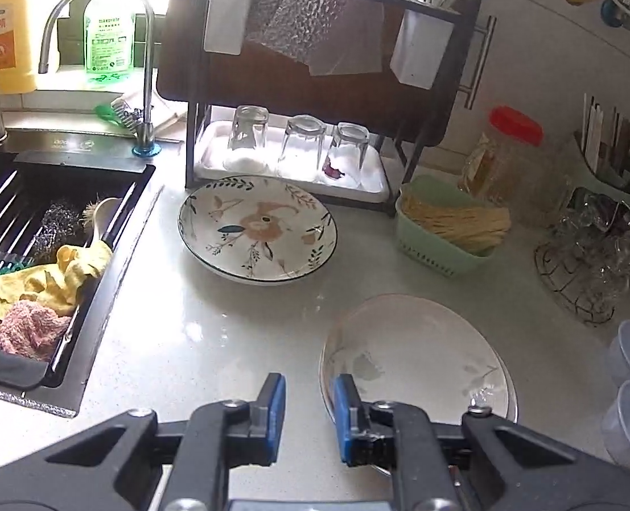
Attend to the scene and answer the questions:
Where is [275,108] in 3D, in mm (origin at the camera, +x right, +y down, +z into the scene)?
(-54, -203, 563)

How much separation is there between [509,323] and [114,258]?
0.48 m

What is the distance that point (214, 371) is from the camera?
0.37 meters

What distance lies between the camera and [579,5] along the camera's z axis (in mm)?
486

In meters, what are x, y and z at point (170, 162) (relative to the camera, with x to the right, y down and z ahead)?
(-0.209, -0.138, 0.586)

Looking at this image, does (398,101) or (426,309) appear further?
(398,101)

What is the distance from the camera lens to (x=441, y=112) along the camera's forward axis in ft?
1.60

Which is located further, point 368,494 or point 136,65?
point 136,65

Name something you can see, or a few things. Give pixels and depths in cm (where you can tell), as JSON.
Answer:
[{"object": "floral plate", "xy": [258, 228], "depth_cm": 50.6}, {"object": "dish rack", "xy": [308, 99], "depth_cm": 55.5}, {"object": "glass stand", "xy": [592, 264]}]

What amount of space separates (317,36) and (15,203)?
50.5cm

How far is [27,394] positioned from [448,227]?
491 millimetres

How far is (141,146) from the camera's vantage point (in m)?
0.58

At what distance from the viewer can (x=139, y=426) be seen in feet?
0.27

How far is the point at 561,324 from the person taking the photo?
51.3 cm

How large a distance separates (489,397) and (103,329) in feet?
1.25

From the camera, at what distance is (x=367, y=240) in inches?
21.45

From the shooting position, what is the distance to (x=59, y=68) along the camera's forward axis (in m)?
0.66

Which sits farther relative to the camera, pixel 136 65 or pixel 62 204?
pixel 136 65
